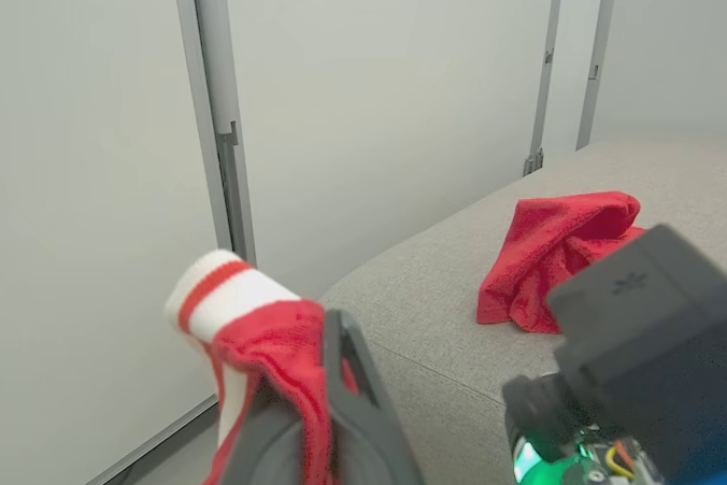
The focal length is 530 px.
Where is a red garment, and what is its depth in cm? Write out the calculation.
Position in the image: (569, 230)
Endpoints: (529, 330), (590, 194)
Size in pixels = √((590 − 529)² + (330 − 194)²) = 149 px
Physical size ≈ 13.5 cm
Depth = focal length × physical size ÷ size in pixels = 530 × 13.5 ÷ 149 = 48.0 cm
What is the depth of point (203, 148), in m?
0.724
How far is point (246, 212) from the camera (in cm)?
81.8
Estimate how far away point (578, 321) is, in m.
0.090
